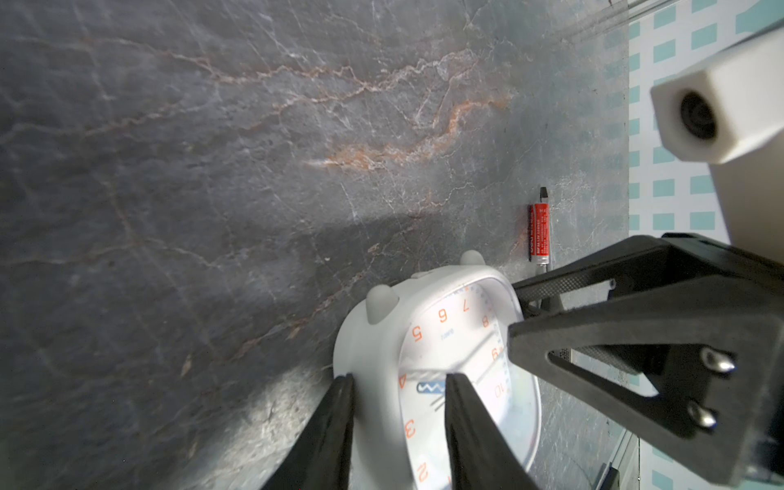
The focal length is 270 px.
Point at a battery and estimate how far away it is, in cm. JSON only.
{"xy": [540, 210], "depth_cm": 23.0}
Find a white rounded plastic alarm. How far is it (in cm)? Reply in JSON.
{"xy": [461, 300], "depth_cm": 13.5}
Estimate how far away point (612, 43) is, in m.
0.416
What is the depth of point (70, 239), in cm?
6.9
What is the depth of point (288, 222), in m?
0.104
